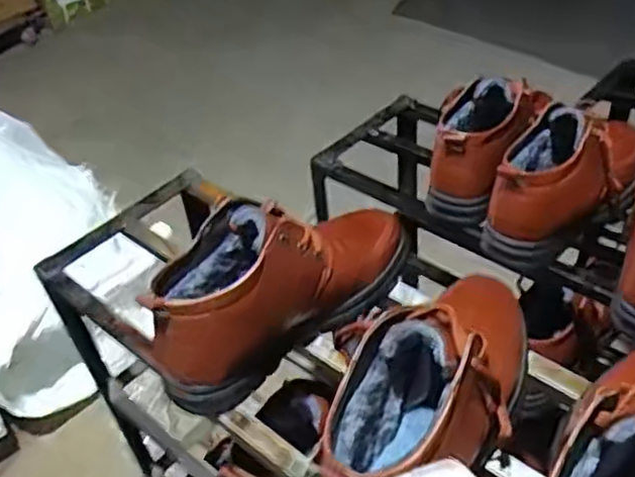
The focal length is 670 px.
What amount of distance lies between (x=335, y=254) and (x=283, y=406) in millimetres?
197

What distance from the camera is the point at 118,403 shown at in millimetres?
978

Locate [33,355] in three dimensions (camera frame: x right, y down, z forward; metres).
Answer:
(-0.785, 0.323, 1.844)

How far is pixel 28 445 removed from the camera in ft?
6.271

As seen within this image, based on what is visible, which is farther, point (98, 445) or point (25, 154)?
point (25, 154)

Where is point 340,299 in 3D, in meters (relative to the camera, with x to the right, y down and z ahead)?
(0.023, 0.060, 0.660)

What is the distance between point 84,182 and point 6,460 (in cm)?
96.5

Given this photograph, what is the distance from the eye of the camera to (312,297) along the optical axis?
63.0 cm

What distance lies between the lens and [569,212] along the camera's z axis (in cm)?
81.0

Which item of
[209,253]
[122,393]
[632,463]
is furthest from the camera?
[122,393]

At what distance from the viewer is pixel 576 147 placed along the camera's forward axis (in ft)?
2.487

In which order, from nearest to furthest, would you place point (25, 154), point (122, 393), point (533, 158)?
point (533, 158) → point (122, 393) → point (25, 154)

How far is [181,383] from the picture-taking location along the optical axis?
598mm

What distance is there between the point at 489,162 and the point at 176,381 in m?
0.458

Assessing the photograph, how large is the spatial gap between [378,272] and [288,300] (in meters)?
0.113

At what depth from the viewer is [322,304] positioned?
649mm

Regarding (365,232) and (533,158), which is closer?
(365,232)

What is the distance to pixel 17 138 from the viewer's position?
2.305m

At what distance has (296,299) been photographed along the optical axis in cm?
61.7

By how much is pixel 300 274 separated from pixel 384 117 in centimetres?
58.0

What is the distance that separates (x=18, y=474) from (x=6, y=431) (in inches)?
4.99

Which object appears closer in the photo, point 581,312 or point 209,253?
point 209,253

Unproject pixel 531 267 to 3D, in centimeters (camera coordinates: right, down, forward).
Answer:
(26.0, 3.5, 82.0)
